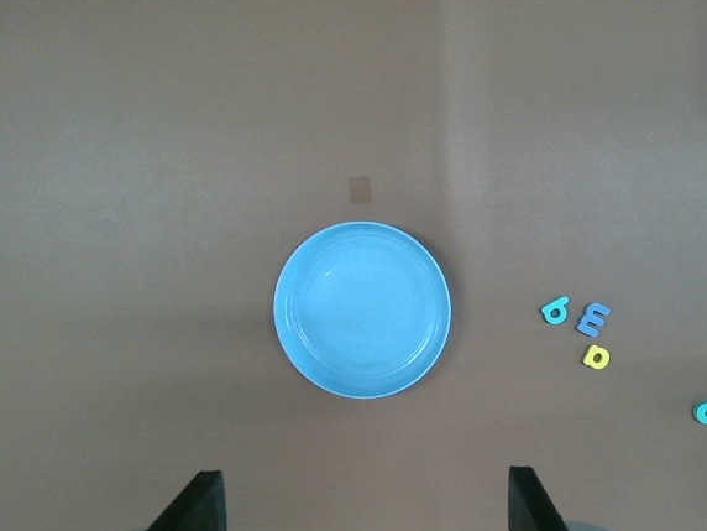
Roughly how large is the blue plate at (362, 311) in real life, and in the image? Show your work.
True size ≈ 19.8 cm
Opposite edges: (273, 310), (451, 310)
Size in pixels = 451 - 273 = 178 px
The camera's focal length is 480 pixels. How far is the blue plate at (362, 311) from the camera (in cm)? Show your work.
Depth = focal length × true size / size in pixels = 480 × 19.8 / 178 = 53.4 cm
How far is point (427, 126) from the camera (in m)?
0.53
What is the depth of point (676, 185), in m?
0.52
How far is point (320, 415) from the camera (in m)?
0.57
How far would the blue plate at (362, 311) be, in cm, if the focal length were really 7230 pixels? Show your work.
Depth = focal length × true size / size in pixels = 7230 × 19.8 / 178 = 804.2 cm
